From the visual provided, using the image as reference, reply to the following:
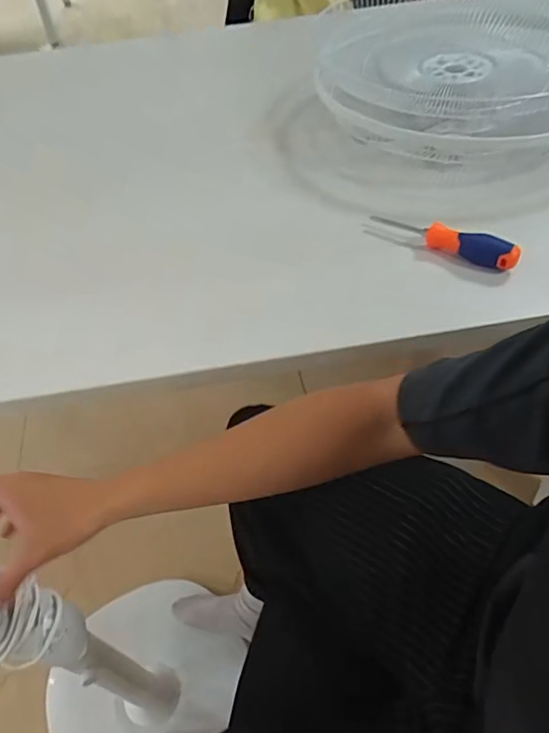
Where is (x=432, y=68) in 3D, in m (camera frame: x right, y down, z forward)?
(0.242, -0.450, 0.843)

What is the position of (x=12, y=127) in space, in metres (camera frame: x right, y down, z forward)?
(-0.633, -0.568, 1.325)

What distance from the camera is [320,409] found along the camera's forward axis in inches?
17.17

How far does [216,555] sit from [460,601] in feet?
2.476

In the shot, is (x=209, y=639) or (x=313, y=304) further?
(x=209, y=639)

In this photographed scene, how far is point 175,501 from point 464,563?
0.289 m

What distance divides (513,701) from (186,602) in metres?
0.796

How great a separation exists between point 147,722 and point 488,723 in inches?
30.57

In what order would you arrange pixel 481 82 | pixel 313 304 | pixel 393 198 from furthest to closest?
pixel 481 82 > pixel 393 198 > pixel 313 304

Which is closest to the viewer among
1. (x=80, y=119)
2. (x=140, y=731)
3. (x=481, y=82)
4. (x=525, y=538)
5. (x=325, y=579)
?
(x=525, y=538)

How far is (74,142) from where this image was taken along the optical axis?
133.0 centimetres

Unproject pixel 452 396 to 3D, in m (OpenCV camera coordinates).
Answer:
(0.127, 0.023, 0.369)

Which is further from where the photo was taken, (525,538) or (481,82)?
(481,82)

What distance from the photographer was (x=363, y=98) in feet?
2.474

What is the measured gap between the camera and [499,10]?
3.280 ft

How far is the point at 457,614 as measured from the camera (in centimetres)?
46.2

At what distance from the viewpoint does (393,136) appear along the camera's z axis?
709 millimetres

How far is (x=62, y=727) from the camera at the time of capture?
2.886ft

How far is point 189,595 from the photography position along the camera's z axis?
3.541 feet

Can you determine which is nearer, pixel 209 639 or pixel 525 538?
pixel 525 538

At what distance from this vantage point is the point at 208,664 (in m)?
0.983

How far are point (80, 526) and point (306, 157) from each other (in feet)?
2.062

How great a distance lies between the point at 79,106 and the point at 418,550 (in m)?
1.231
